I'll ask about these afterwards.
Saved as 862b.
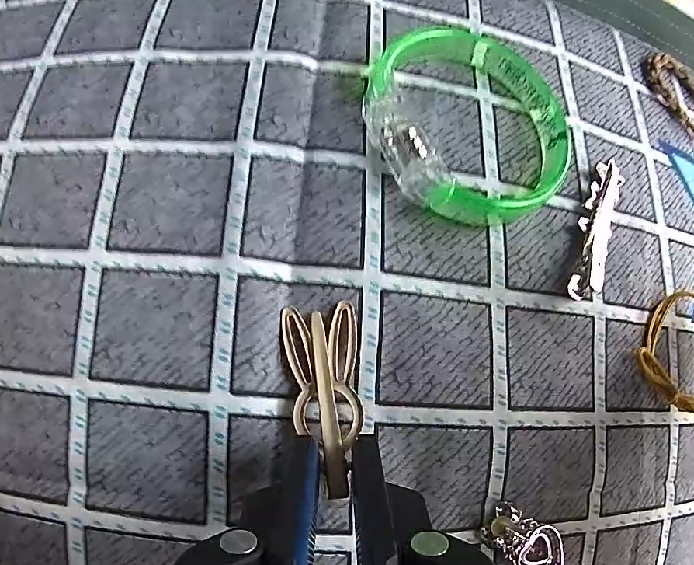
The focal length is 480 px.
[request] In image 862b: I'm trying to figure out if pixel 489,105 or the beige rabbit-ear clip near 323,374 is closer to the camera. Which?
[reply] the beige rabbit-ear clip near 323,374
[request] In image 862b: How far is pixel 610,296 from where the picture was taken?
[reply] 0.162 m
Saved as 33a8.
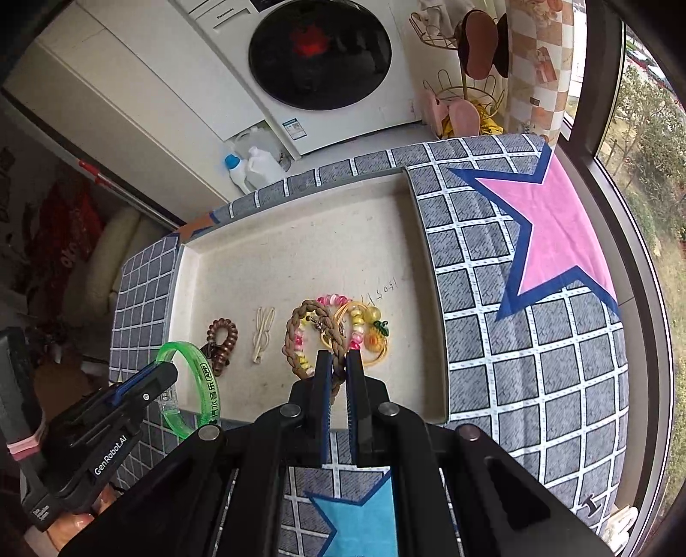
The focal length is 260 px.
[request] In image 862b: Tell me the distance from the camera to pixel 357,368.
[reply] 0.139 m
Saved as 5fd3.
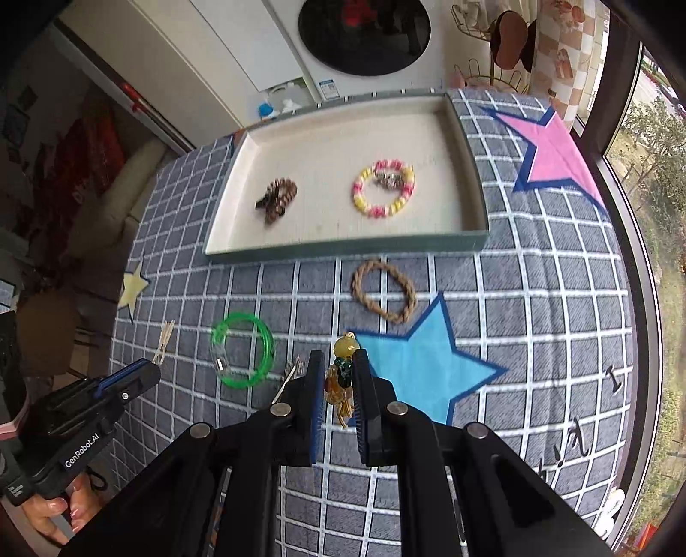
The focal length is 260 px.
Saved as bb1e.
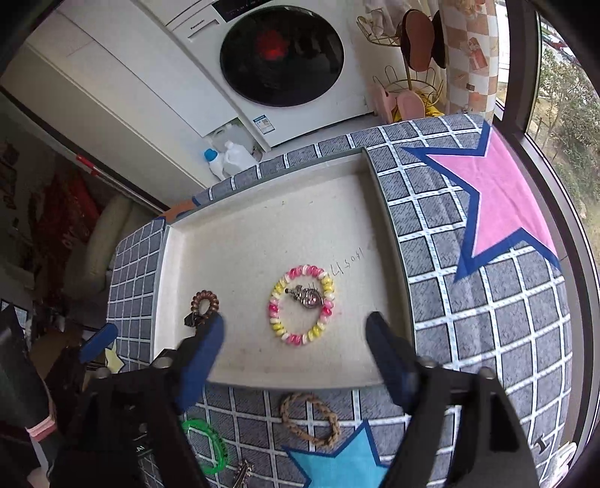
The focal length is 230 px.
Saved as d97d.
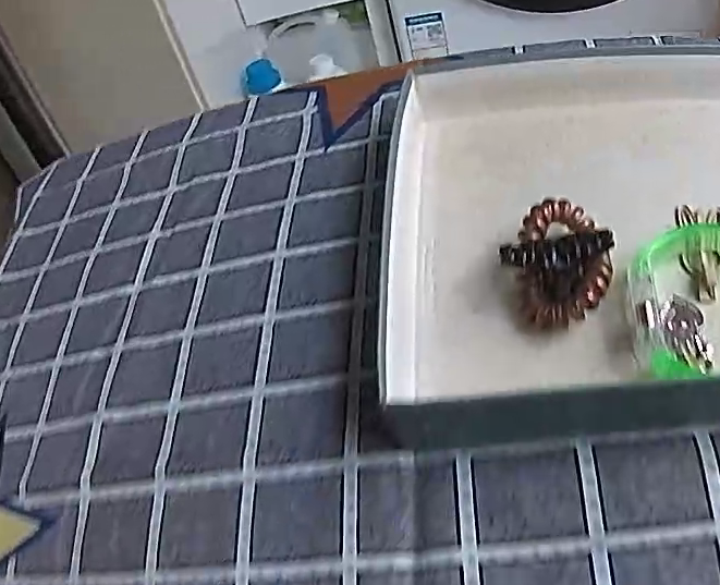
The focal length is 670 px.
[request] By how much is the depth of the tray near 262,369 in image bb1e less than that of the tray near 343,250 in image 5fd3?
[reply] 0.035 m
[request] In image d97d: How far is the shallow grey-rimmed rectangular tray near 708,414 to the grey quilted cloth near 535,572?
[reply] 0.082 m
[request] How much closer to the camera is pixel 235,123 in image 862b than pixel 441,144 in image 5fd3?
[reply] 0.101 m
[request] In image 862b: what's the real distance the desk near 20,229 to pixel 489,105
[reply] 0.173 m
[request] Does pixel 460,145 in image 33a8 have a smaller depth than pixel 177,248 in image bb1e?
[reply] yes
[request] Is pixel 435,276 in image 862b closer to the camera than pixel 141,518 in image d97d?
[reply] yes
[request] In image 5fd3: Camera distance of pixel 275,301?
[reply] 0.262 m
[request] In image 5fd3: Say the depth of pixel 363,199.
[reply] 0.254 m
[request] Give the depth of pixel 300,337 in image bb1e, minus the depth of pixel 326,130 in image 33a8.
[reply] -0.787 m
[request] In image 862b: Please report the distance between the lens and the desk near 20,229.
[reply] 0.130 m
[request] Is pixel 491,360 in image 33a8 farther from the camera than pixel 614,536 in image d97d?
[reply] no
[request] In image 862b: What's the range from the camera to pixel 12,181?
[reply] 0.133 m
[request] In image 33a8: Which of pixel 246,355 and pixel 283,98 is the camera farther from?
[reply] pixel 283,98
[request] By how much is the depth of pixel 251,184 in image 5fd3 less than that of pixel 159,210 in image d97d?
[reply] 0.069 m
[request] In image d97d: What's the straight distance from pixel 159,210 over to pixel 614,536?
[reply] 0.315 m
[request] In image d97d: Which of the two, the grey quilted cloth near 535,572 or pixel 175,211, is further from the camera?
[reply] pixel 175,211
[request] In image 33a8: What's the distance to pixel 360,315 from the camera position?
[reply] 0.211 m
